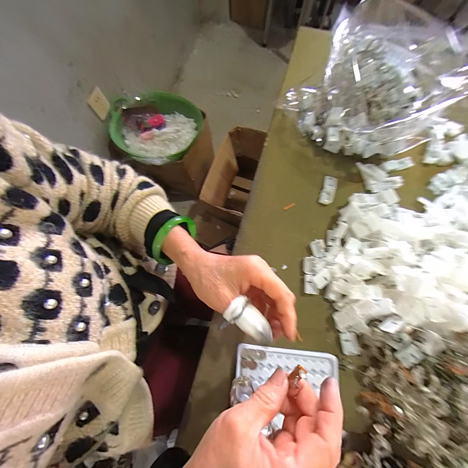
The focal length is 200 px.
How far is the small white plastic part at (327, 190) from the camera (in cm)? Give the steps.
Edge pixels: (332, 176), (324, 205)
Real size ≈ 5.3 cm
Size in the image = sqrt((332 - 324)^2 + (205 - 176)^2) = 30 px
Depth = focal length * real size / size in the image = 200 * 5.3 / 30 = 35.3 cm
